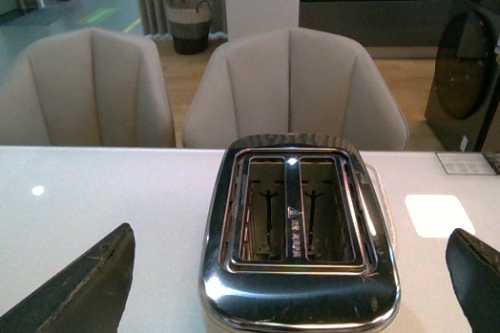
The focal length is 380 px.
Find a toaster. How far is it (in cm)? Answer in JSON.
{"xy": [300, 279], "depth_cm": 27.7}
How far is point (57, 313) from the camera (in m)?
0.068
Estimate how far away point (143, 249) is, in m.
0.559
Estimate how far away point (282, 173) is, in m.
0.420
